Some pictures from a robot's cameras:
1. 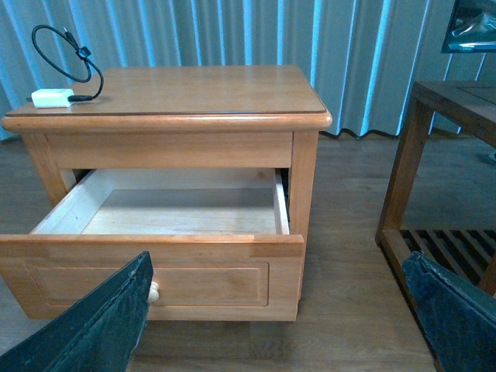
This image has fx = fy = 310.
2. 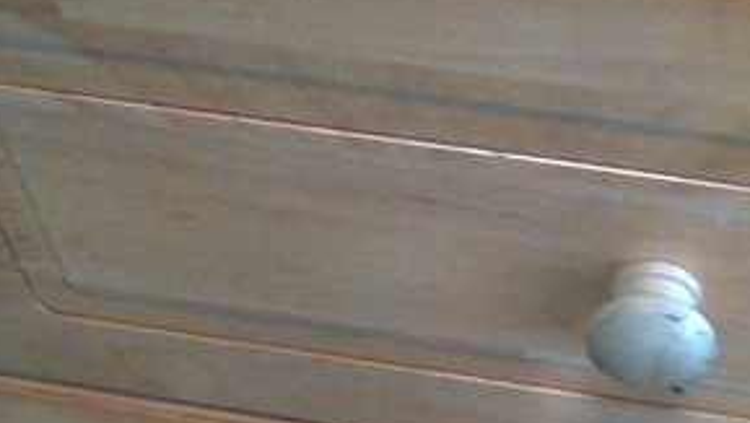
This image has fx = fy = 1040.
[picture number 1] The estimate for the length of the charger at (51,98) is 52 millimetres.
